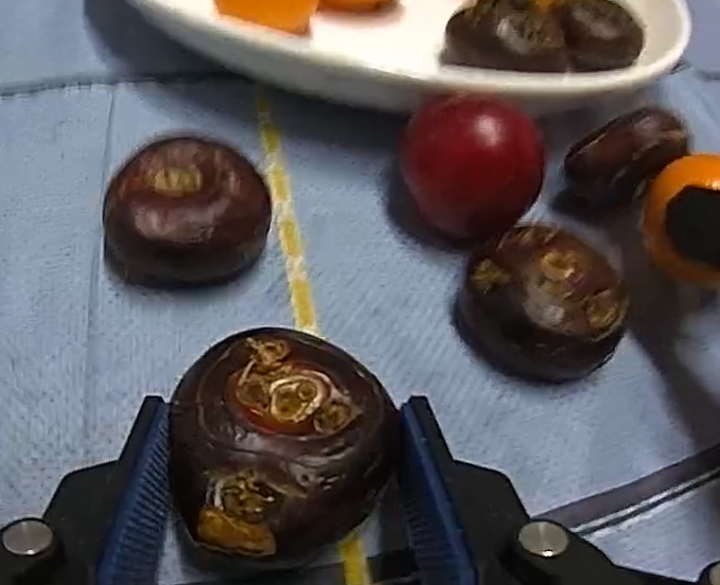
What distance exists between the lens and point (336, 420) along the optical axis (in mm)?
111

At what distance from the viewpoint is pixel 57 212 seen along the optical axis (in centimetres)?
16.4

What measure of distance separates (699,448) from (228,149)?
144 millimetres

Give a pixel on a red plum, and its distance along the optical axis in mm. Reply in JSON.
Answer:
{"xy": [471, 164], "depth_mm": 156}

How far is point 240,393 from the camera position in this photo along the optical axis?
0.112 meters

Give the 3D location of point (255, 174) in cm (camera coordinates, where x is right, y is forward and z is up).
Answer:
(-2.6, 15.7, 2.9)

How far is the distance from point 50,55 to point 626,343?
214 mm

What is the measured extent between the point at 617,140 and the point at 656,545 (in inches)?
4.28

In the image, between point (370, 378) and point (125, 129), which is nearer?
point (370, 378)

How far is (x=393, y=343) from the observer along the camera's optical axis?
6.13 inches

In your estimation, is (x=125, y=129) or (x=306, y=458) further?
(x=125, y=129)

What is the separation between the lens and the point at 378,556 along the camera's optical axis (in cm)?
12.4

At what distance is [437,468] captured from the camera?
9.9 centimetres

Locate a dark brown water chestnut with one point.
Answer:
[283, 448]

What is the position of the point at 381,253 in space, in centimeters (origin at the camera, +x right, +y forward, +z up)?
(0.6, 17.2, 1.0)

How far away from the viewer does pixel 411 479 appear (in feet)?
0.354

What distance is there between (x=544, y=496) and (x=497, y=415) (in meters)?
0.022

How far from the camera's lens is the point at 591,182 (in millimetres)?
181

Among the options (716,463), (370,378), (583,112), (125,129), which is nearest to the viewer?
(370,378)

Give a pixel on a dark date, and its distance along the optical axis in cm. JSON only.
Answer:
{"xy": [625, 157], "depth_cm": 17.3}
